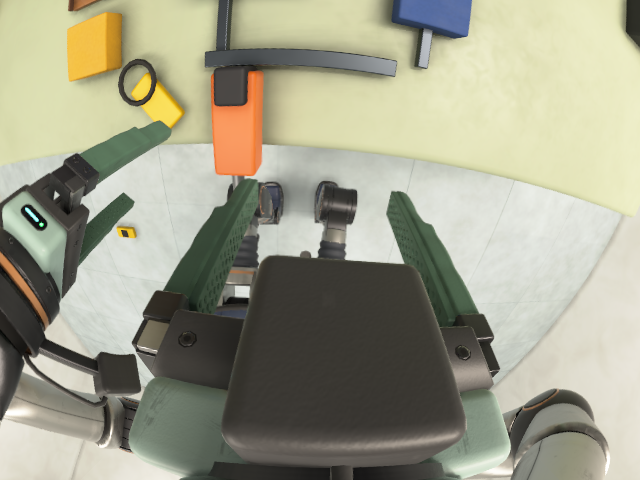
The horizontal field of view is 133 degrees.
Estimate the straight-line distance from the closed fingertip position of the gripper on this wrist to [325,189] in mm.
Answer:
634

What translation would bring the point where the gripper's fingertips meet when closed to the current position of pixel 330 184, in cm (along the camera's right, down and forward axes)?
(4.4, -22.0, 103.6)

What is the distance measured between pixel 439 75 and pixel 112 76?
1.739 ft

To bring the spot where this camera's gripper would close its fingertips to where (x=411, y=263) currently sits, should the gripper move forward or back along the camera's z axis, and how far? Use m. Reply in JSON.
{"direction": "back", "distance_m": 0.047}

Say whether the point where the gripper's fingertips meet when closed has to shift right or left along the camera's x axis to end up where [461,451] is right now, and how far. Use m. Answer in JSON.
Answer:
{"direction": "right", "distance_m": 0.025}

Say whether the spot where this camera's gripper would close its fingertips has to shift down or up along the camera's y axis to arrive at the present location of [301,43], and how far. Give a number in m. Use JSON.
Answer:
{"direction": "up", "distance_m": 0.245}

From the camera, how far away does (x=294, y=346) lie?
3.5cm

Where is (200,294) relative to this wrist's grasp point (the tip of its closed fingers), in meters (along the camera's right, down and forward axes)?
(-0.041, 0.045, -0.084)

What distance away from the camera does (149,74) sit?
0.311 metres

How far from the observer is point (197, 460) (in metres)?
0.034

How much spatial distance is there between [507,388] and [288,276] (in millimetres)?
3674

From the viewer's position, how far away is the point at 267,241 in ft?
4.632

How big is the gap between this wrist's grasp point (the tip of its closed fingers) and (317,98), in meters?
0.261

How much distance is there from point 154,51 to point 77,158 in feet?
1.126

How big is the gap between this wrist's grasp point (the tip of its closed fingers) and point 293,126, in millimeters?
263

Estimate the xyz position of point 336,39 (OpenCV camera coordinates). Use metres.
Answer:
(0.023, -0.276, 0.308)

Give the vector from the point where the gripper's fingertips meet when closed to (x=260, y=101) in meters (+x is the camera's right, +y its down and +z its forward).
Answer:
(-0.085, -0.165, 0.175)

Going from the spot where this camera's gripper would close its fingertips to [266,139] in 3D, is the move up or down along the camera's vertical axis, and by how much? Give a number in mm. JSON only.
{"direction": "up", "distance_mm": 127}

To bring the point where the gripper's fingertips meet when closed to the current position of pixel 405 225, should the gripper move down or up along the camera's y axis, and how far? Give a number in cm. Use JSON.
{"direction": "down", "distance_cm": 2.0}

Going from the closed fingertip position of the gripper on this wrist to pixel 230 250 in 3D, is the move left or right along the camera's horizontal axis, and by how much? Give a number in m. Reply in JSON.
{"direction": "left", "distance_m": 0.041}
